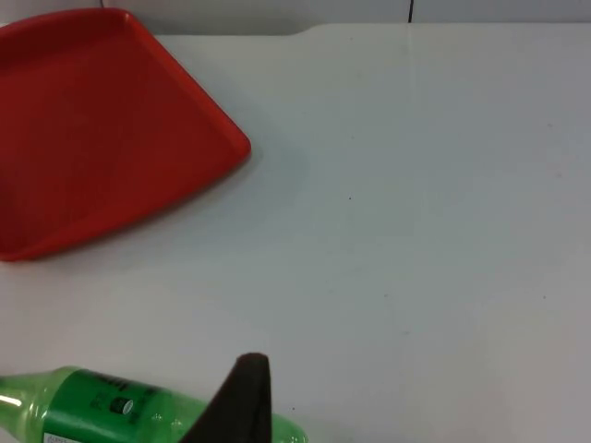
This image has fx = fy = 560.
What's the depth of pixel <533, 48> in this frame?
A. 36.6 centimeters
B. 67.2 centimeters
B

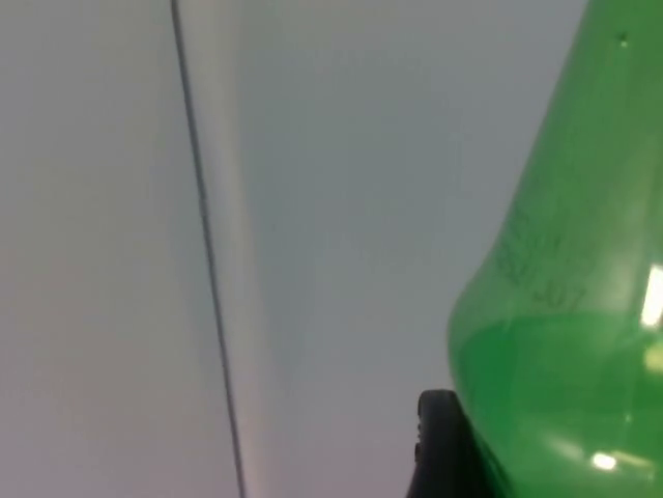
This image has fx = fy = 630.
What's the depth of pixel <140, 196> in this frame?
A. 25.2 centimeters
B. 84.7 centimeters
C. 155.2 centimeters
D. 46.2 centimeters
A

